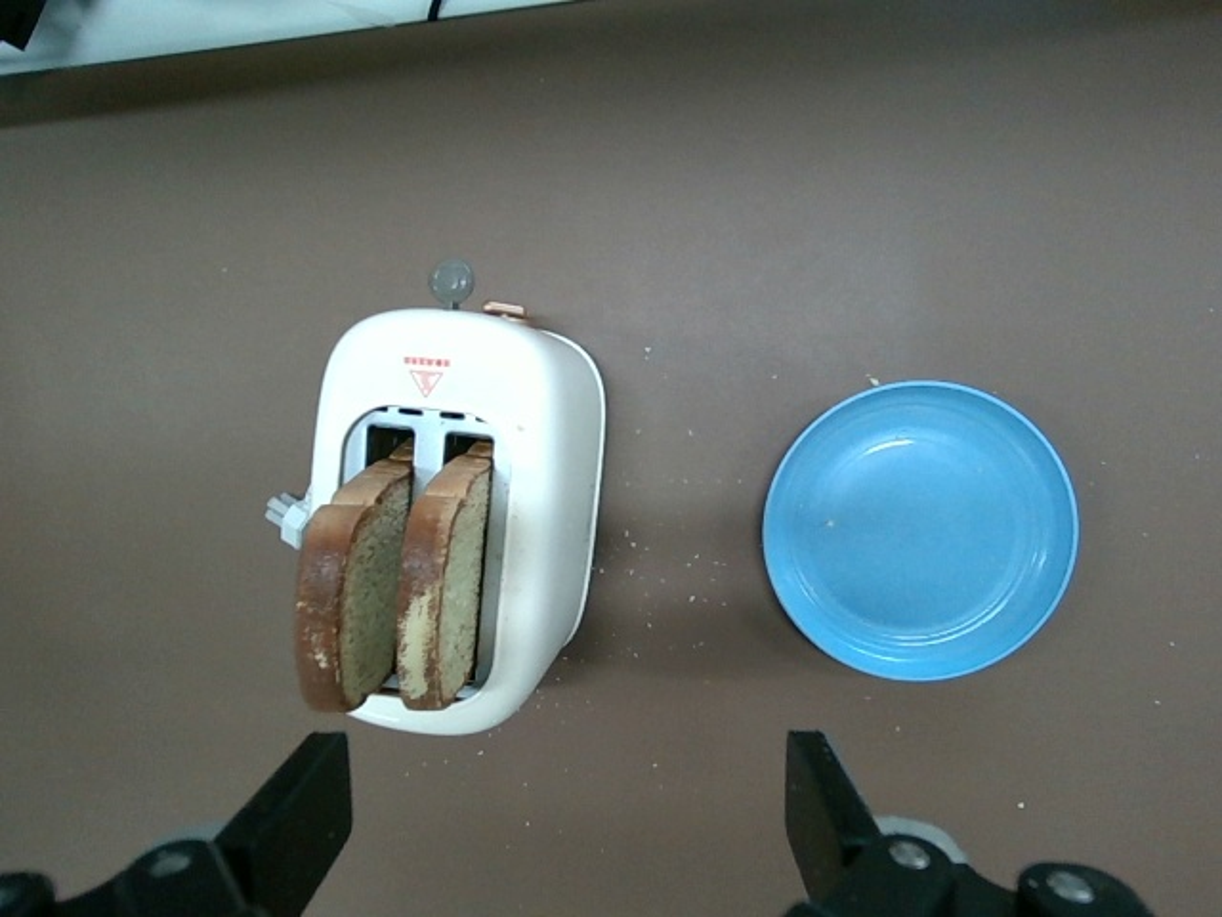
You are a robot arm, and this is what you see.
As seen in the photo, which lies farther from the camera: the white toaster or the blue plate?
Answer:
The blue plate.
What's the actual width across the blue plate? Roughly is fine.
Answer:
8 inches.
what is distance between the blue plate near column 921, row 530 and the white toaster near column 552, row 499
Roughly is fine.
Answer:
11 inches.
